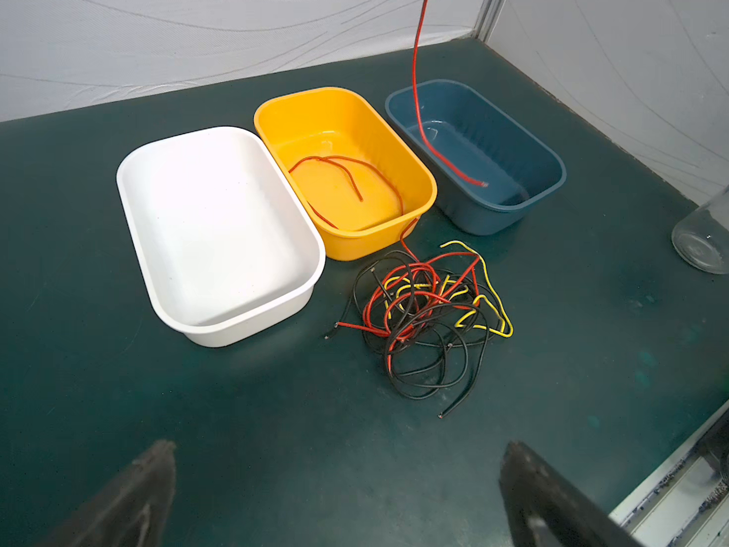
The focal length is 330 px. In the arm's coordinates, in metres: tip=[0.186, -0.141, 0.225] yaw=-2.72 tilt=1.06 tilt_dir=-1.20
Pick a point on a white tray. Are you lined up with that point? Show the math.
White tray: at (230, 248)
Going straight down, the gripper lands at: (307, 496)
Gap right in the picture ≈ -0.100 m
Gap up in the picture ≈ 0.237 m
Picture right, in the arm's axes = (cos(yaw), sin(yaw)) = (cos(-2.72), sin(-2.72)) = (-0.912, -0.409)
Picture up, in the arm's axes = (-sin(yaw), cos(yaw)) = (0.409, -0.912)
Move = gap right × picture right + gap up × picture up = -0.100 × (-0.912, -0.409) + 0.237 × (0.409, -0.912) = (0.188, -0.175) m
Target = tip + move = (0.186, -0.141) + (0.188, -0.175) = (0.374, -0.316) m
Distance to move = √(0.188² + (-0.175)²) = 0.257 m
Lined up (within 0.02 m)? 0.257 ≥ 0.02, so no
